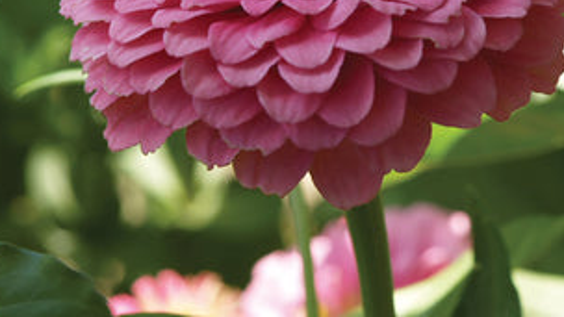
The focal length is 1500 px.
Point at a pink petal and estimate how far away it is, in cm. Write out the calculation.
Location: (462, 97)
Opposite edges: (427, 117), (494, 78)
Span in the image = sqrt((494 - 427)^2 + (117 - 78)^2) = 78 px
True span: about 1.3 cm
Depth = focal length * true span / span in the image = 1500 * 1.3 / 78 = 25.0 cm
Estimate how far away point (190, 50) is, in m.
0.246
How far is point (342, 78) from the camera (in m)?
0.249
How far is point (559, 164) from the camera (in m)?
0.473
